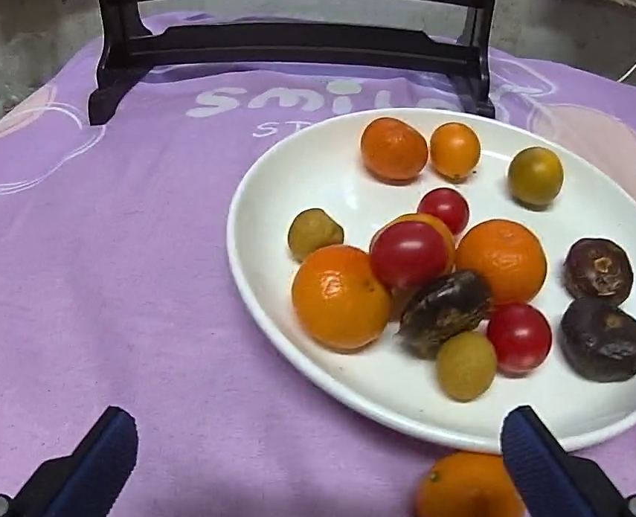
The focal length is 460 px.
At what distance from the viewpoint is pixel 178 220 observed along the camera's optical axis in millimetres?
262

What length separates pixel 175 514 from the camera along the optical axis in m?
0.146

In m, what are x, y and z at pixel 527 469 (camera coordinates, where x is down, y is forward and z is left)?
(0.049, 0.091, -0.049)

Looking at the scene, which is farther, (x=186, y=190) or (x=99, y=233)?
(x=186, y=190)

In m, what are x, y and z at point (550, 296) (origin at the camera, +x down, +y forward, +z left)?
(0.019, 0.225, -0.126)

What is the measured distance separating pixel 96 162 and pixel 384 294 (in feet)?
0.800

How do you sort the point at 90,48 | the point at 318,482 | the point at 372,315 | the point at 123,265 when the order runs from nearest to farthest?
1. the point at 318,482
2. the point at 372,315
3. the point at 123,265
4. the point at 90,48

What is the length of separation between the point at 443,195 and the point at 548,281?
0.253 ft

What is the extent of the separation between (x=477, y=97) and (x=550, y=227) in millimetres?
152

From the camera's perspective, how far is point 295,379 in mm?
191

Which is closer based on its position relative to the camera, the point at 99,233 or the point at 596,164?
the point at 99,233

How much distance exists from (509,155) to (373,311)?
19.4 centimetres

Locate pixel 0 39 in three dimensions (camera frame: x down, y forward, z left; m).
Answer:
(-0.636, 0.951, 0.889)

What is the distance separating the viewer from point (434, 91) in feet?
1.329

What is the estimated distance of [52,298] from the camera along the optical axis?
21.6 cm

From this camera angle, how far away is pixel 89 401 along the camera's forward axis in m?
0.177

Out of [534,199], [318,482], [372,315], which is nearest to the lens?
[318,482]

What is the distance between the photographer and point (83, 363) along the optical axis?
0.190m

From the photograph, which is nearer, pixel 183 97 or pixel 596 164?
pixel 596 164

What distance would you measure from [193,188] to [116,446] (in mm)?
212

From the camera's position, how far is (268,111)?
1.169 ft

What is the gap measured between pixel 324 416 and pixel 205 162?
198 millimetres

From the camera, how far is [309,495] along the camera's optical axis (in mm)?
155
